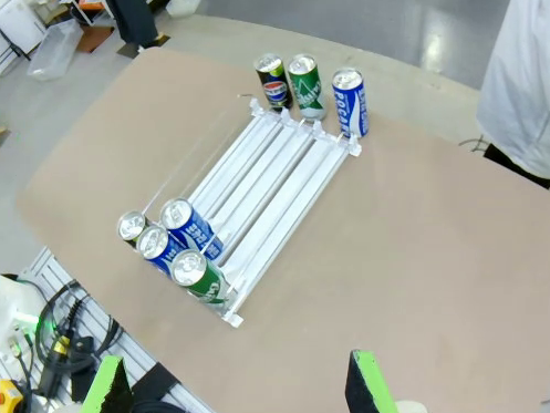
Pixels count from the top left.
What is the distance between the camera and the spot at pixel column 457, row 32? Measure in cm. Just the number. 205
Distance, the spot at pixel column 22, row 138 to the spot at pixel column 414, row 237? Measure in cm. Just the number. 298
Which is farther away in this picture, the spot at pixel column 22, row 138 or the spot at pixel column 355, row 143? spot at pixel column 22, row 138
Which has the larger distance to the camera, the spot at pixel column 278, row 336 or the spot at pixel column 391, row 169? spot at pixel column 391, row 169
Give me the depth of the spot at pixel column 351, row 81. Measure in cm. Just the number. 63
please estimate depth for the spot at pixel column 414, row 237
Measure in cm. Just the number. 61
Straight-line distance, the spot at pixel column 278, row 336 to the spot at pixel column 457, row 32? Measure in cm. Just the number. 218
